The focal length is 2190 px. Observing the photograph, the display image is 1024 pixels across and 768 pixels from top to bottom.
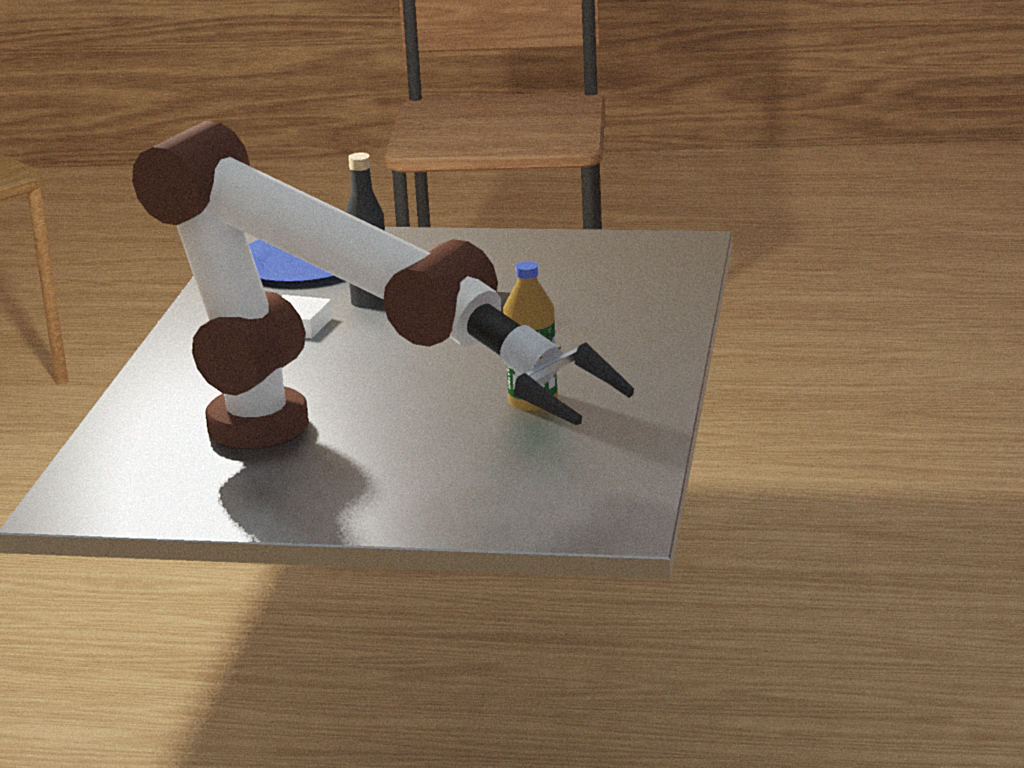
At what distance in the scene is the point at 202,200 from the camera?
9.083 feet

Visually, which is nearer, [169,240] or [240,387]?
[240,387]

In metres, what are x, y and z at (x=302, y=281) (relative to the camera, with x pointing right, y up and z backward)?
(-0.327, 0.160, -3.412)

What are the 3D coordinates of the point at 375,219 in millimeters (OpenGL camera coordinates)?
(-203, 244, -3247)

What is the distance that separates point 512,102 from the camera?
4.681 metres

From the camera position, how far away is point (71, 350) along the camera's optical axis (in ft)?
15.552

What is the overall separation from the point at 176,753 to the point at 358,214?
2.828 feet

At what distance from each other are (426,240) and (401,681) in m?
0.710

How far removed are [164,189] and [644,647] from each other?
1202mm

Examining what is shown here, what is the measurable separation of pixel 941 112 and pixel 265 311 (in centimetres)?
322.3

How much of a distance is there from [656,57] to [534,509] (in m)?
3.149

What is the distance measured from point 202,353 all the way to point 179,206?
20.3cm

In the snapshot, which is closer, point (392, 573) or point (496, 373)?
point (496, 373)

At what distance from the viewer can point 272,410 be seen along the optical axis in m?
2.895

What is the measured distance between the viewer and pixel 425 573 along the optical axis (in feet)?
12.408

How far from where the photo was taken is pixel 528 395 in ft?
8.679

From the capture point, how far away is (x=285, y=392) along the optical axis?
295.4cm

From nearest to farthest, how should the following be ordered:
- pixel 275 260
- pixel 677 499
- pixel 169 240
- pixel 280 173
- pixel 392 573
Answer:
pixel 677 499 < pixel 275 260 < pixel 392 573 < pixel 169 240 < pixel 280 173

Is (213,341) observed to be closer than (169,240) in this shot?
Yes

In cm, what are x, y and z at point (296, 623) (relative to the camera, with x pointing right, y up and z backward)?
(-35.9, -39.9, -365.0)

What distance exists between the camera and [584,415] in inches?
115.20

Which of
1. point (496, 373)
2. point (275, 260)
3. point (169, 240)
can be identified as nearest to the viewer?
point (496, 373)

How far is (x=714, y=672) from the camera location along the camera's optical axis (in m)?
3.452
